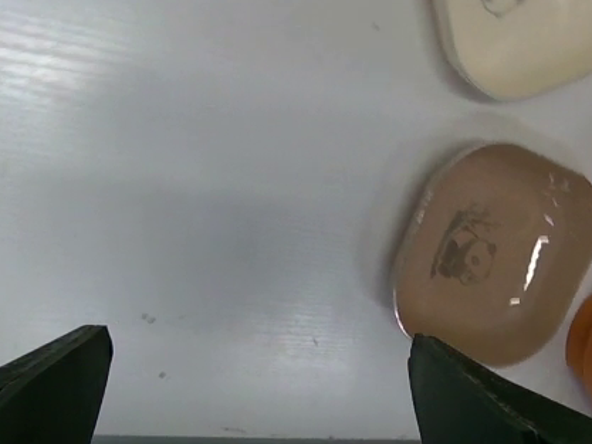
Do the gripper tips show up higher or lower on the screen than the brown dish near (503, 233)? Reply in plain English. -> In the photo, the gripper tips appear lower than the brown dish near (503, 233).
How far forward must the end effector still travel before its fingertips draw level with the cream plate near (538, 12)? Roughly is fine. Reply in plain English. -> I'd say 28 cm.
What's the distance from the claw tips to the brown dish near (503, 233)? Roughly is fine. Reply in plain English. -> The gap is 31 cm.
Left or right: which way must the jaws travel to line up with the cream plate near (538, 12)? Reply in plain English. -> Right!
